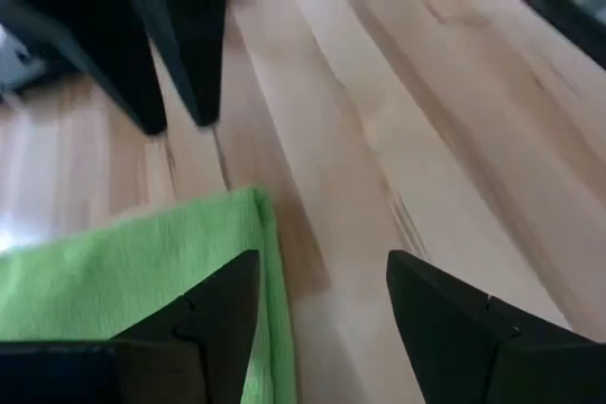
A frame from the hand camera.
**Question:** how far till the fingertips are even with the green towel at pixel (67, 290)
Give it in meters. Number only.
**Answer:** 0.095

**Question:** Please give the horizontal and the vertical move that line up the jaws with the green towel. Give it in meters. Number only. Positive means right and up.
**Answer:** (-0.152, -0.070)

